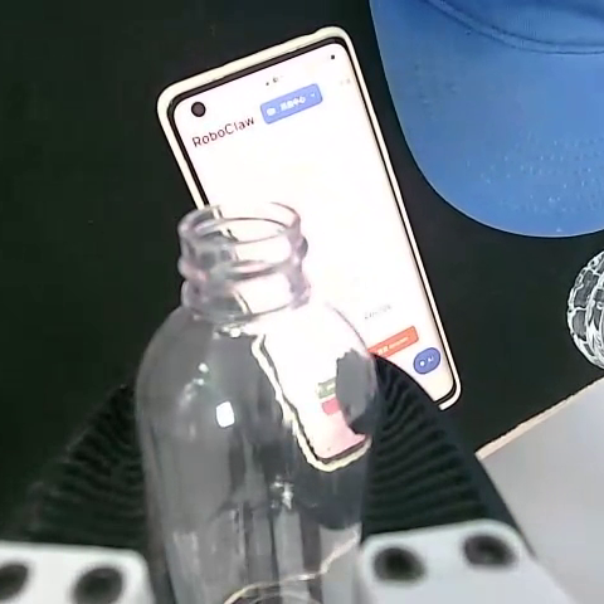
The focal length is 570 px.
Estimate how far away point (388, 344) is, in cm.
23.6
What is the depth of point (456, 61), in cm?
21.1
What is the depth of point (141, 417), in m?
0.11
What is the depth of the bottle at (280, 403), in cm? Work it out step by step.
Physical size ~ 4.8 cm
Edge pixels: (136, 403), (380, 403)
Apparent size = 380 - 136 = 244 px
Depth = focal length * physical size / apparent size = 570 * 4.8 / 244 = 11.2 cm
